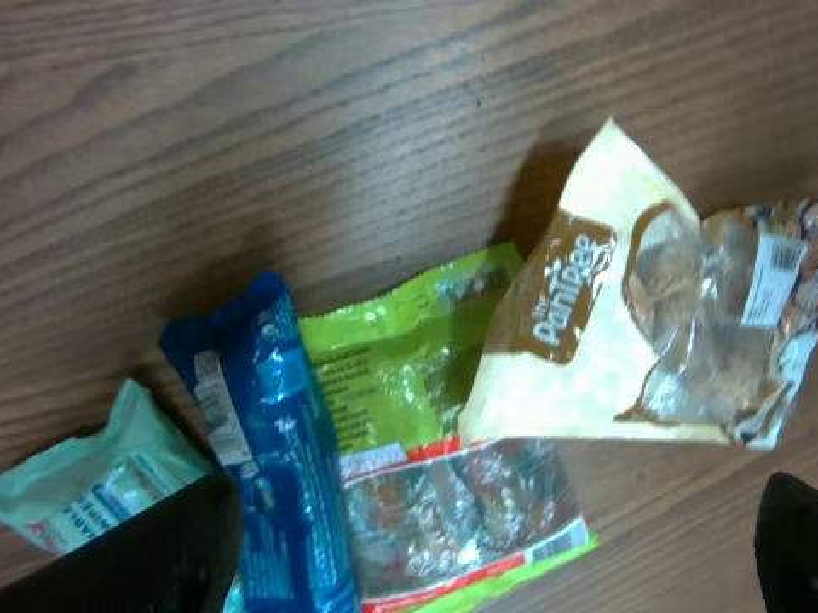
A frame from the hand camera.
**Question:** Guess the length of the barcode label near (x=779, y=257). (Unit: inches)
**Answer:** In the real world, the longest dimension of the barcode label near (x=779, y=257) is about 2 inches.

